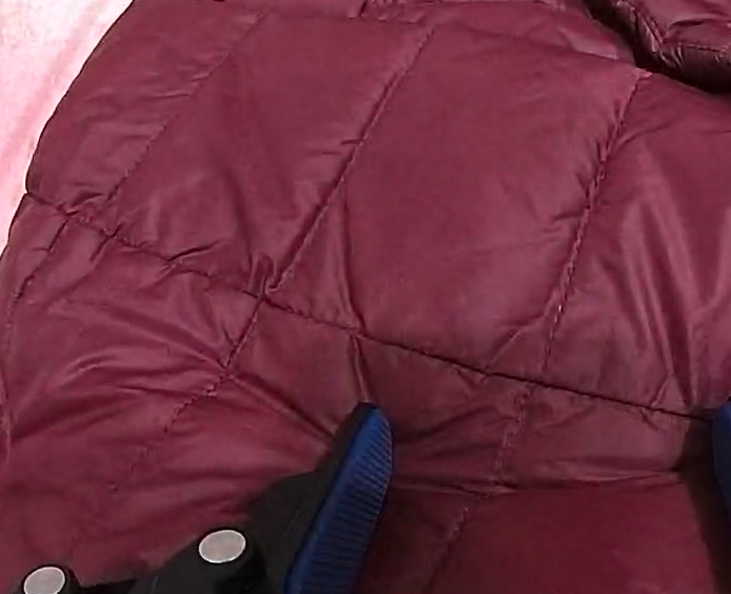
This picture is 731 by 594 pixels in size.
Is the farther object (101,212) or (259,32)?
(259,32)

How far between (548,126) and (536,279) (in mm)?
38

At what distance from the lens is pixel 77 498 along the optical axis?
0.425 ft

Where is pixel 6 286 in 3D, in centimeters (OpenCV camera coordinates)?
(-10.1, -0.1, 16.1)

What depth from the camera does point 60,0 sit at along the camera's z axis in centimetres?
25.4

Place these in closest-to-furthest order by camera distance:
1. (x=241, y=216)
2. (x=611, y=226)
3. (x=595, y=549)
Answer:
(x=595, y=549)
(x=611, y=226)
(x=241, y=216)

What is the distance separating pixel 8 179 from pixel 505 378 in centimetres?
21.0

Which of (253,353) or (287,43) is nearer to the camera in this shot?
(253,353)

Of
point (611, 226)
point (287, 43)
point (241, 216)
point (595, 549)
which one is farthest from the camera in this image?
point (287, 43)

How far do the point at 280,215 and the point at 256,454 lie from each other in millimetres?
54

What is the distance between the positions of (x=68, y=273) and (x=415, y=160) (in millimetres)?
92

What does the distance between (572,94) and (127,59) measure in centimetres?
13.4

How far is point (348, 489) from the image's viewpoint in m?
0.097

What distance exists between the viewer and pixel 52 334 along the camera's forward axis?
15.1 centimetres

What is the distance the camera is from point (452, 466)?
115 mm

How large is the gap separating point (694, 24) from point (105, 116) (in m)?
0.164

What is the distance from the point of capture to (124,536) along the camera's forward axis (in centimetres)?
12.0

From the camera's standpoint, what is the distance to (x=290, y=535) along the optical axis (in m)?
0.085

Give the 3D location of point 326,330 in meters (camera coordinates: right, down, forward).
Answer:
(-0.008, 0.007, 0.137)

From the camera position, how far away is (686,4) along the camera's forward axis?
0.479ft

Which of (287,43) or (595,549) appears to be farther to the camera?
(287,43)

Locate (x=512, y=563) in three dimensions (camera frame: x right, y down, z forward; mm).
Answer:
(22, 44, 98)

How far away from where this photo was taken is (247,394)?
13.5 cm
